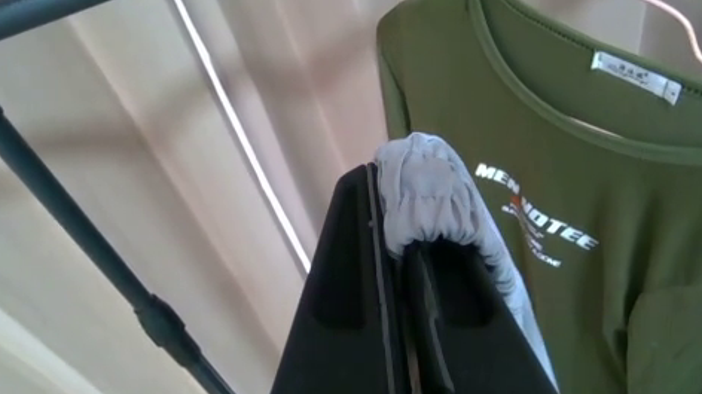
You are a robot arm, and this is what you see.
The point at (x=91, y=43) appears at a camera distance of 52.1 cm.
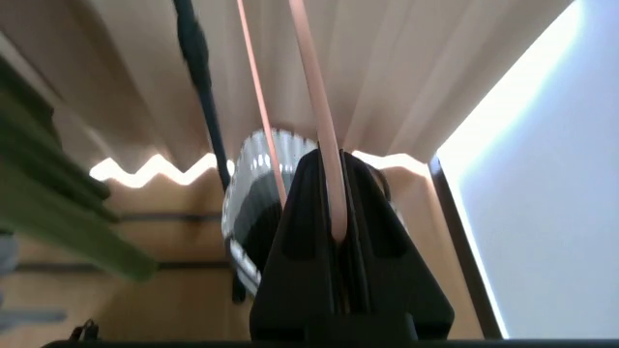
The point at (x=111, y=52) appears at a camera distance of 65.9 cm.
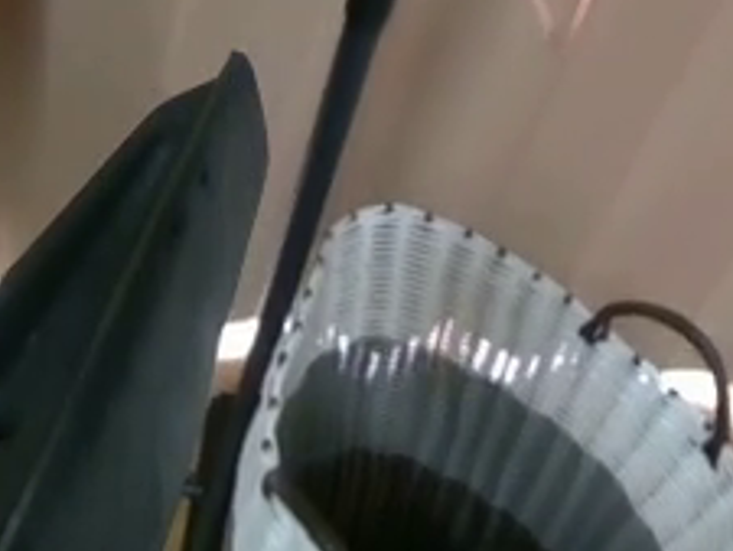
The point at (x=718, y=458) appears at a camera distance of 77.9 cm.
